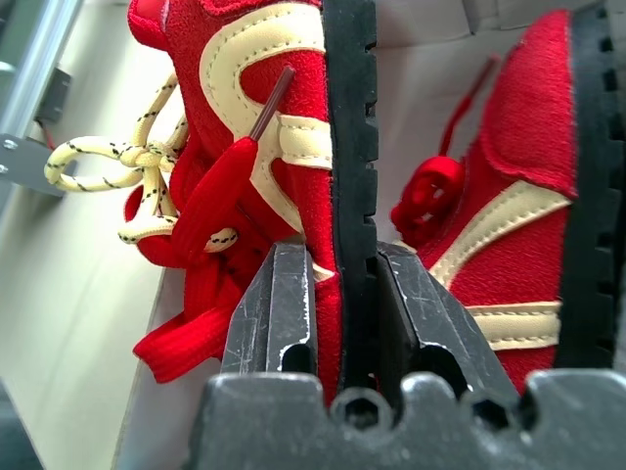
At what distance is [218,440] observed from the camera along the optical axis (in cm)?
4.3

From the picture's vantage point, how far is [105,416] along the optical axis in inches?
9.89

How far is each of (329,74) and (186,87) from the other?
0.046m

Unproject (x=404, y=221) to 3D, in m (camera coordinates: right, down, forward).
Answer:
(0.035, -0.005, 0.143)

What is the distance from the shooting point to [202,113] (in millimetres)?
106

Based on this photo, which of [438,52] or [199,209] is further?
[438,52]

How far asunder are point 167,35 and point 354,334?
99 millimetres

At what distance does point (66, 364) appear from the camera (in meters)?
0.291

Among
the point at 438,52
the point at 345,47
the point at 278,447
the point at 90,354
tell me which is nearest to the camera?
the point at 278,447

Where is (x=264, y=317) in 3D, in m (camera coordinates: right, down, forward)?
(-0.007, 0.014, 0.065)

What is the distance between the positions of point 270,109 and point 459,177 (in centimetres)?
6.3

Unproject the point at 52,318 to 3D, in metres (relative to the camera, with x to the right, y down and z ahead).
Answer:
(-0.215, 0.070, 0.319)

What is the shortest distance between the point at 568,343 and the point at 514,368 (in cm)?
1.4

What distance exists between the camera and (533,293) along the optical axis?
9.3cm

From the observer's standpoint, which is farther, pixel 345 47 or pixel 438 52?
pixel 438 52

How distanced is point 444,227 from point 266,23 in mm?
76

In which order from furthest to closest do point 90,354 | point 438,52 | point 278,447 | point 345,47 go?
point 90,354 > point 438,52 > point 345,47 > point 278,447

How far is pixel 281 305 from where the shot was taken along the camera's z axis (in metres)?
0.066

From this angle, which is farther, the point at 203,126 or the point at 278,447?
the point at 203,126

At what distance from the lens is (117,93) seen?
0.349m

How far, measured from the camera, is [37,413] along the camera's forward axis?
29.4cm

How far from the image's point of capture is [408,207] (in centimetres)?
13.7

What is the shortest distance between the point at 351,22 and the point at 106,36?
16.00 inches
